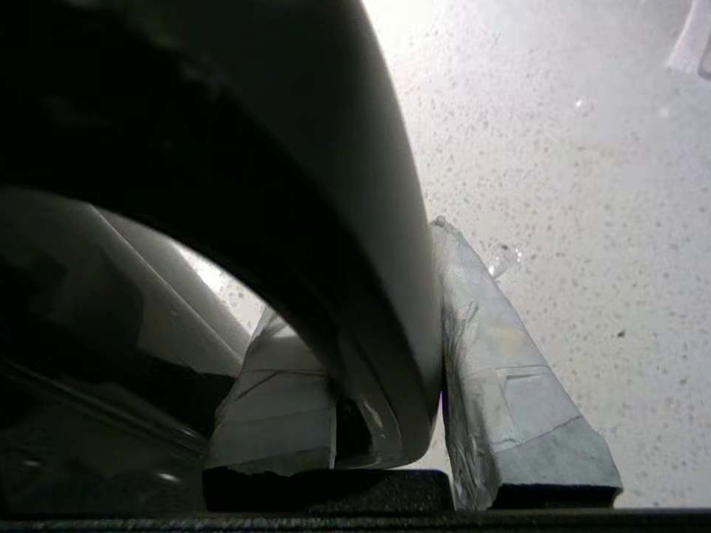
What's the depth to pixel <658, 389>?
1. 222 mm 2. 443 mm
1
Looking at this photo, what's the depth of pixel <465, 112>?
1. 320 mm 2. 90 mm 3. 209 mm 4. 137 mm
1
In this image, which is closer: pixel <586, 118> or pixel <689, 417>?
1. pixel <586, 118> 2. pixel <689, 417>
2
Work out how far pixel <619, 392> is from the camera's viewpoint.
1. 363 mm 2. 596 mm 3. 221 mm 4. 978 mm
3
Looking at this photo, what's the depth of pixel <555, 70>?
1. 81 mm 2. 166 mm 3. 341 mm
3
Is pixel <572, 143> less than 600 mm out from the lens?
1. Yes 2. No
1
